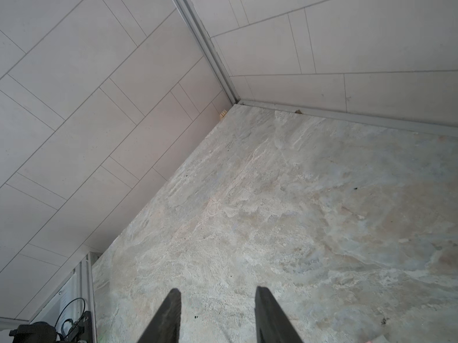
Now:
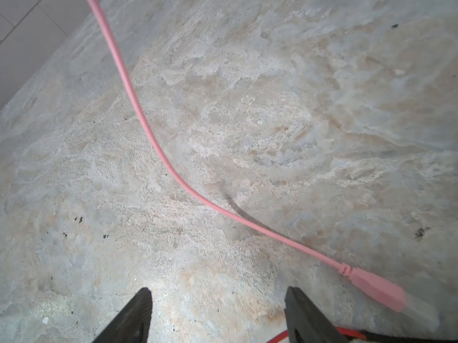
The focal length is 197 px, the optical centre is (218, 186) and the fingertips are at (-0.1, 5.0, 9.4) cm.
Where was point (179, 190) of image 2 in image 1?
[239, 287]
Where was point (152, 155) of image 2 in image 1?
[221, 263]
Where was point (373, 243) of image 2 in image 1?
[357, 327]
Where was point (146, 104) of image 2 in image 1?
[216, 229]
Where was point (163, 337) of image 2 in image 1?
out of view
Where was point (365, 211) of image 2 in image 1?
[351, 306]
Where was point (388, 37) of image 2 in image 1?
[352, 195]
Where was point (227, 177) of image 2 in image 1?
[268, 279]
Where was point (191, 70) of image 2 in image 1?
[241, 208]
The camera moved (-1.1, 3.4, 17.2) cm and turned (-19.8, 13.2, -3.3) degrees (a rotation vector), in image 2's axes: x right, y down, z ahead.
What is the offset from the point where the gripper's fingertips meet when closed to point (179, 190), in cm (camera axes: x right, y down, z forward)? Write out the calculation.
In image 1: (239, 287)
Lens distortion: small, but non-square pixels can throw off triangulation
Depth by eye ≈ 20.5 cm
Right of the camera = (x - centre x) * depth / focal length = (179 - 218) * 20.5 / 197 = -4.1 cm
Down from the camera = (y - centre y) * depth / focal length = (190 - 186) * 20.5 / 197 = 0.4 cm
From the fingertips = (right, down, depth) - fingertips = (-4.1, 0.4, 20.5) - (-0.1, 5.0, 9.4) = (-4.0, -4.6, 11.1) cm
Is that point where the fingertips would close? no
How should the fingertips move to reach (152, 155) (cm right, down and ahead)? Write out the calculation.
In image 1: (221, 263)
Lens distortion: small, but non-square pixels can throw off triangulation
Depth by eye ≈ 23.1 cm
Right of the camera ≈ -7.7 cm
Down from the camera ≈ -3.4 cm
From the fingertips = (right, down, depth) - fingertips = (-7.7, -3.4, 23.1) - (-0.1, 5.0, 9.4) = (-7.6, -8.4, 13.7) cm
Is that point where the fingertips would close? no
